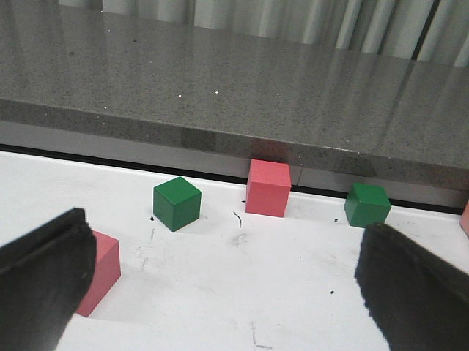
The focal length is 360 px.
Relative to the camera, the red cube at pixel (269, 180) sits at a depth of 51.4 centimeters.
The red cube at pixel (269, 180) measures 6.2 centimeters across.
